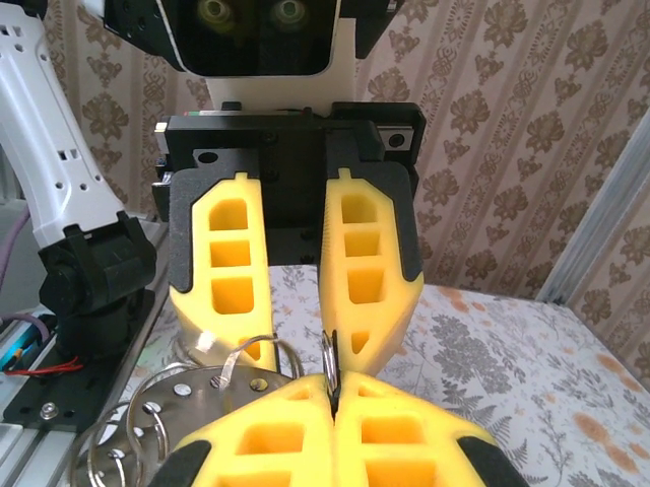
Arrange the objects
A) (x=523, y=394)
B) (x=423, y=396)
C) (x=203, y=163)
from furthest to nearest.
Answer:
(x=523, y=394)
(x=423, y=396)
(x=203, y=163)

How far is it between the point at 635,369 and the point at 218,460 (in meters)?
0.797

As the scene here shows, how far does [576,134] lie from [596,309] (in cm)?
33.1

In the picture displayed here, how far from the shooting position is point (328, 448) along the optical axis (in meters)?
0.063

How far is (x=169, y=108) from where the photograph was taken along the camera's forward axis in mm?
610

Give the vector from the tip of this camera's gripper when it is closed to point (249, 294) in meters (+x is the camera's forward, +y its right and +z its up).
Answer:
(0.019, -0.023, 0.021)

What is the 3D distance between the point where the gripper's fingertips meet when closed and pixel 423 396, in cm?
42.3

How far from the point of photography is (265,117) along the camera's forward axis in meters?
0.141

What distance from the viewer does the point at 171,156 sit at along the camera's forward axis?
0.139 m

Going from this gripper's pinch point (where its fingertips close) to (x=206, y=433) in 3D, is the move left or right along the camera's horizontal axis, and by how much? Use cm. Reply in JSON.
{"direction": "left", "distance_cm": 2.2}

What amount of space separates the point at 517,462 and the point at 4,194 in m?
0.779

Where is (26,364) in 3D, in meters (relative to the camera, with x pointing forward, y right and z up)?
(0.389, -0.299, -0.121)

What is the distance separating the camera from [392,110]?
150 mm

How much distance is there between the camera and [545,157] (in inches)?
27.33

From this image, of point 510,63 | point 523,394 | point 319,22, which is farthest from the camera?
point 510,63

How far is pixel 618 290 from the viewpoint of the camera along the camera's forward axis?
0.707 meters

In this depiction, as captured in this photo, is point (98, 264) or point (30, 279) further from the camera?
point (30, 279)

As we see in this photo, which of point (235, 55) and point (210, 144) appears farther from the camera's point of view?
point (210, 144)

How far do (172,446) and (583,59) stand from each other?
76.5 centimetres

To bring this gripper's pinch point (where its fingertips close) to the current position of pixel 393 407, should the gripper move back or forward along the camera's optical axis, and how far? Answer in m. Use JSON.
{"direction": "back", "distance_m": 0.020}

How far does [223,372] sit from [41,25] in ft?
1.308

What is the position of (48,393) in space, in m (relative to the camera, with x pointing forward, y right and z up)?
(0.357, -0.255, -0.137)

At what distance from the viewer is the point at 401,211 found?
0.408 ft

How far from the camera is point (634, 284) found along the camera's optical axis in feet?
2.228

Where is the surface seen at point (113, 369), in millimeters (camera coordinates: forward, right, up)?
(395, -216, -127)

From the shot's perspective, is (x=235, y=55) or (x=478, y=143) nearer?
(x=235, y=55)

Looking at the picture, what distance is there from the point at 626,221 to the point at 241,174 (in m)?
0.818
